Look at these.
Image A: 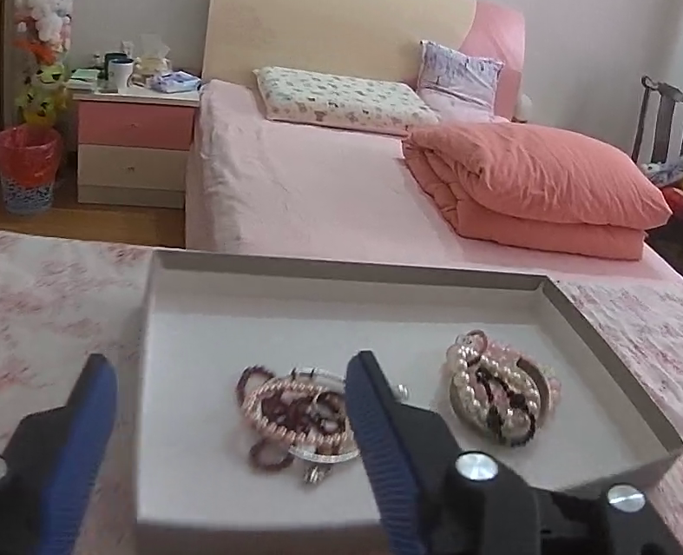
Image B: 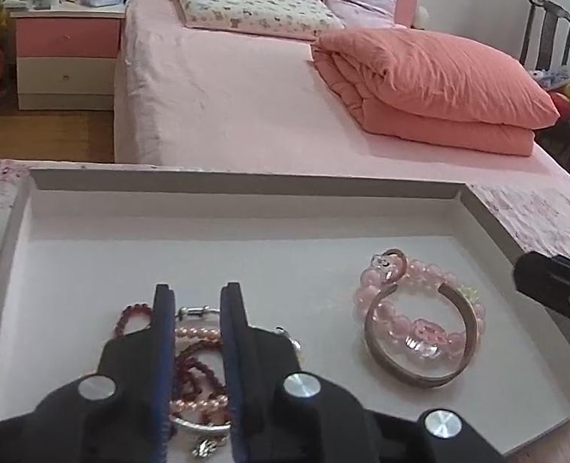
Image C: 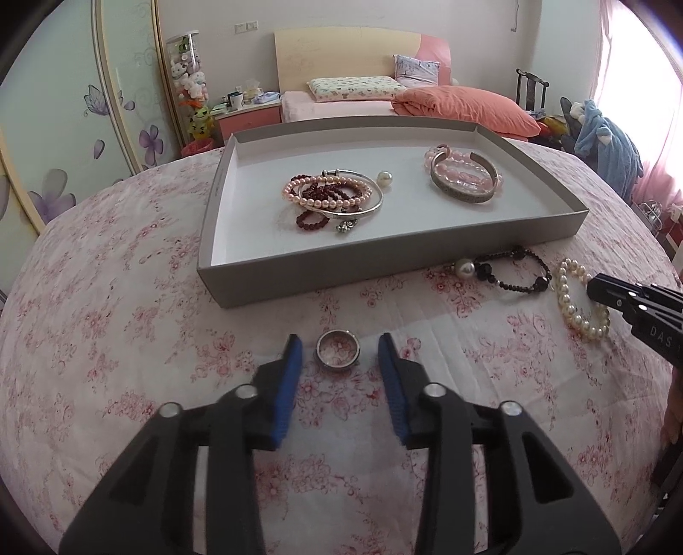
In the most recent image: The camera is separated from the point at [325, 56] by 1458 mm.
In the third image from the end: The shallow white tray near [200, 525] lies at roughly 184 mm from the camera.
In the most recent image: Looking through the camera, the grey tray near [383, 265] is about 145 mm away.
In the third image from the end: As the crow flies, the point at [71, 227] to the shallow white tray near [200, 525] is 1817 mm.
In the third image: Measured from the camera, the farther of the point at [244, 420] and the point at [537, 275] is the point at [537, 275].
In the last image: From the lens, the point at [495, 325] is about 133 mm away.
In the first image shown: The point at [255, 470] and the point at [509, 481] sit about 198 mm from each other.
